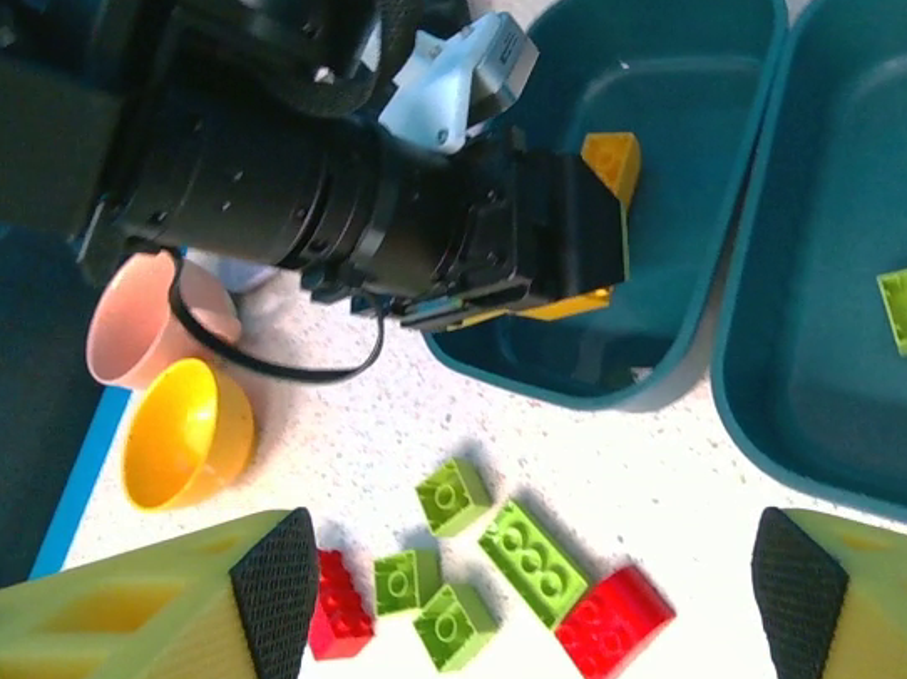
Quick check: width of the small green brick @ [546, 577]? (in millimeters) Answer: 31 mm.
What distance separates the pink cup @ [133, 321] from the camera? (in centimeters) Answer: 56.0 cm.
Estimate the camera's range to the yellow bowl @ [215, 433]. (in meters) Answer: 0.448 m.
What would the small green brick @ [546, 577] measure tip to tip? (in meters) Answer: 0.062 m.
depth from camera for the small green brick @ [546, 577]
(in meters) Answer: 0.334 m.
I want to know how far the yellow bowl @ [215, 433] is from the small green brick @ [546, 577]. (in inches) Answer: 10.1 in.
